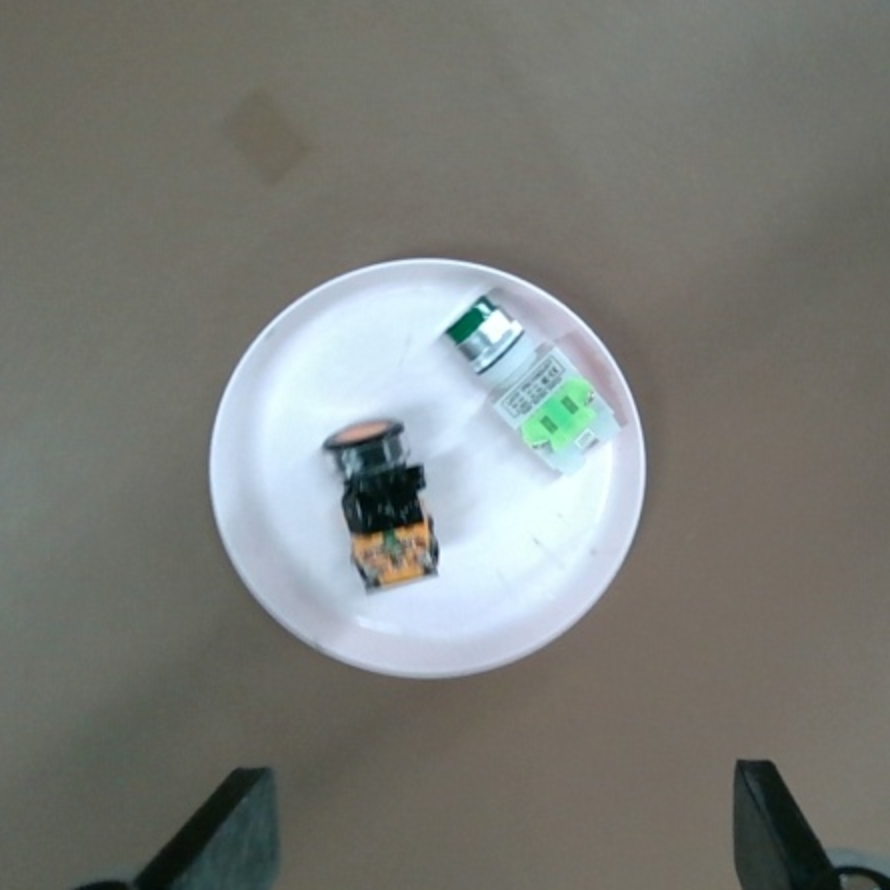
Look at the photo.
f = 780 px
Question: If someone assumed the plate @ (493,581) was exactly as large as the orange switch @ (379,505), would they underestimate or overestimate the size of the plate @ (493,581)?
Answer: Underestimate.

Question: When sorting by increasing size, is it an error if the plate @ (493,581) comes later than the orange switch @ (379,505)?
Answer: No.

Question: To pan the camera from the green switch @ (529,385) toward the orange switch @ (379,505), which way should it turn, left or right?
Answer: Left.

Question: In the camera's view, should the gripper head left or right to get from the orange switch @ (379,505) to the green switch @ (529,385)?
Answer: Right.

